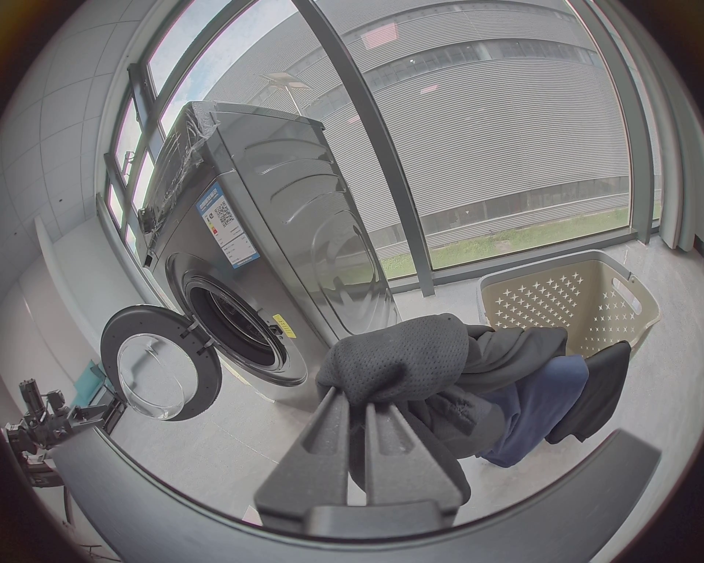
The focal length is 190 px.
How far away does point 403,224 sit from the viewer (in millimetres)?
784

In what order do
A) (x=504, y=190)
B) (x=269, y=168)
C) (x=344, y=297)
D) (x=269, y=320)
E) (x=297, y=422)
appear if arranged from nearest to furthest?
(x=269, y=168) < (x=269, y=320) < (x=344, y=297) < (x=297, y=422) < (x=504, y=190)

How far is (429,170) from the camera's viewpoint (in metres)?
0.767

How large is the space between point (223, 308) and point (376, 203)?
79.8 centimetres

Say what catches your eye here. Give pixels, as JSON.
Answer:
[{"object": "clothes", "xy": [454, 374]}]

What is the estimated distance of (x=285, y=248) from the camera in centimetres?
26.0

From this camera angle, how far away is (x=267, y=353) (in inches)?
21.45

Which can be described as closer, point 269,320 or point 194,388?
point 269,320

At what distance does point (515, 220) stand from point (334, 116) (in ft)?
3.307

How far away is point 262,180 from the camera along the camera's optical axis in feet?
0.774

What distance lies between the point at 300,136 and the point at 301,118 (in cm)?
7.4

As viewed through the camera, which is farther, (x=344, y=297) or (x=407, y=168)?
(x=407, y=168)

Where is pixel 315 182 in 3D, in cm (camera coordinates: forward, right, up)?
(36.3, -7.5, 20.4)

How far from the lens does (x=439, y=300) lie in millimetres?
885

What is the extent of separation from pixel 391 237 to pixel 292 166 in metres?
0.741

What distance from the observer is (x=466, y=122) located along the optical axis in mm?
594

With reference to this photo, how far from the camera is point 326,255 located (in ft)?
1.144

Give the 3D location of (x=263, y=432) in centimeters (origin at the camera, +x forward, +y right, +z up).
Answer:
(61.9, -36.7, -63.2)
